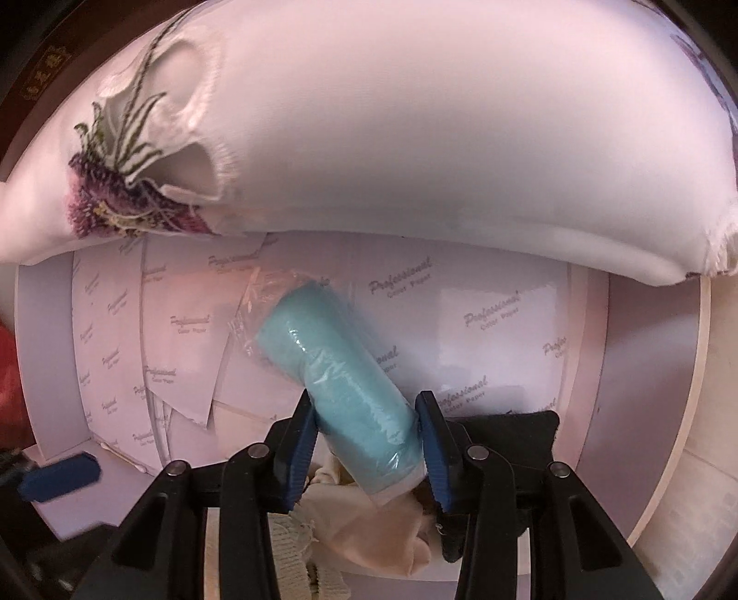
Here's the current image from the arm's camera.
Looking at the spot at pixel column 235, row 372 and the spot at pixel column 294, row 358, the one further back is the spot at pixel column 235, row 372.
The direct distance between the spot at pixel column 155, row 353 and the spot at pixel column 500, row 399 works out to 22.6cm.
The photo places the spot at pixel column 500, row 399 at a depth of 14.4cm.
The segment joining the spot at pixel column 256, row 300 and the spot at pixel column 235, row 372 has a length of 4.6cm.
The estimated depth of the spot at pixel column 155, row 353 from the camera is 15.5cm.
From the viewpoint of this photo, the spot at pixel column 517, row 373 is 14.2cm away.
